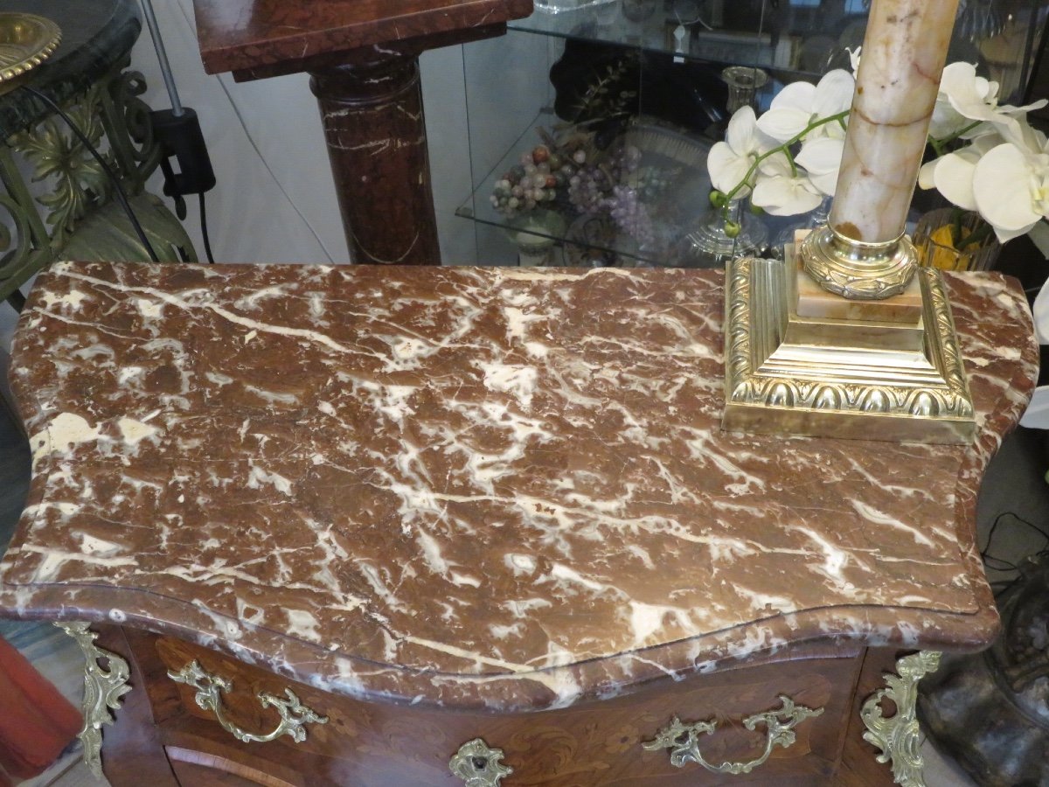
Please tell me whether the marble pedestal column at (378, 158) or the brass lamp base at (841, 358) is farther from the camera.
The marble pedestal column.

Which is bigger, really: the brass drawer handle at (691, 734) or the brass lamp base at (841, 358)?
The brass lamp base.

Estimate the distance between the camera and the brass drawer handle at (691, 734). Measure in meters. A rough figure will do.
About 1.3 meters.

